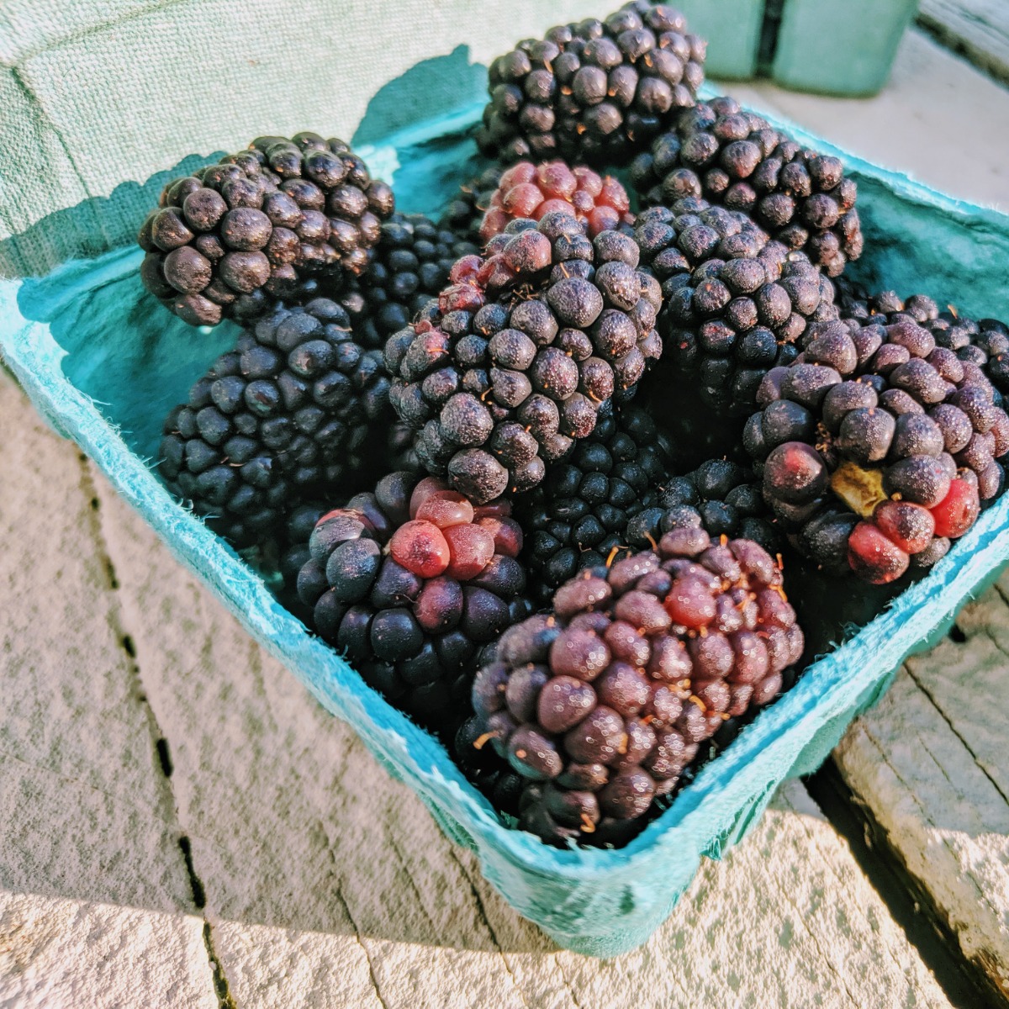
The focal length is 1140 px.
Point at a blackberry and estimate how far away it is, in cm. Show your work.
Location: (632, 680)
Edges: (520, 798), (768, 556)
Apparent size = sqrt((768 - 520)^2 + (798 - 556)^2) = 347 px
Real size ≈ 2.9 cm
Depth = focal length * real size / apparent size = 1140 * 2.9 / 347 = 9.5 cm
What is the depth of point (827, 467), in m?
0.105
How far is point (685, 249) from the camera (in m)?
0.122
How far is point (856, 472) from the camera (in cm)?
10.4
